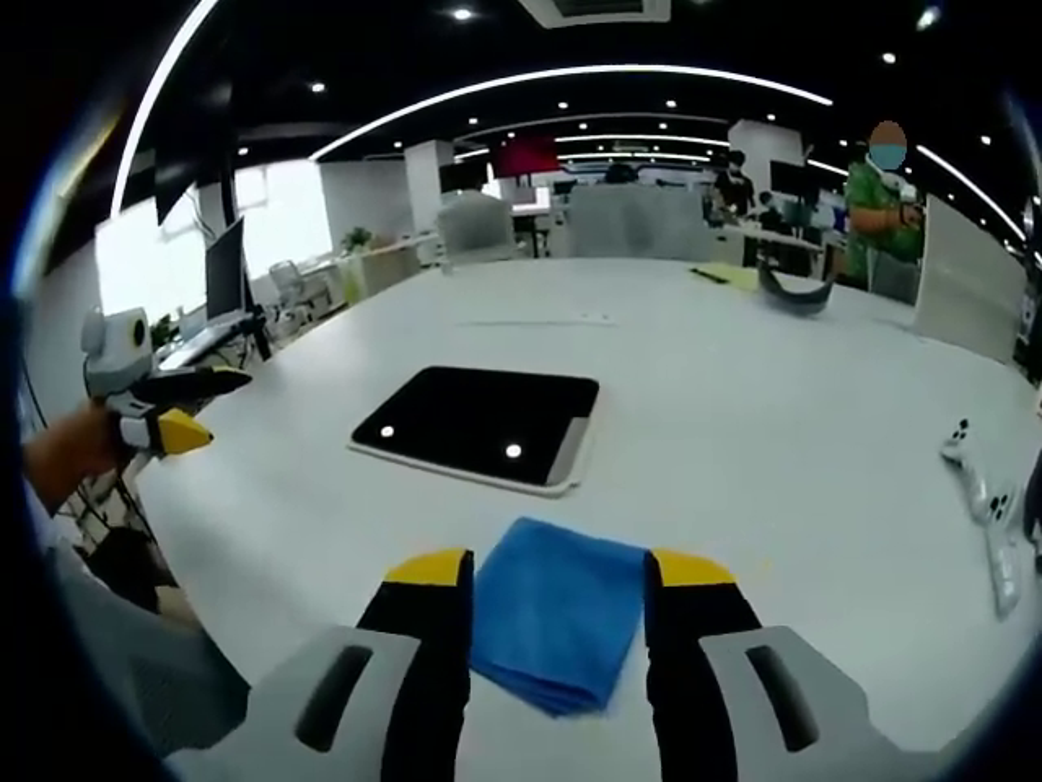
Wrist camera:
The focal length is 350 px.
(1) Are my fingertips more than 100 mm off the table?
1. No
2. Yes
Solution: 1
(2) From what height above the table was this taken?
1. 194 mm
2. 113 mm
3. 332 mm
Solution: 1
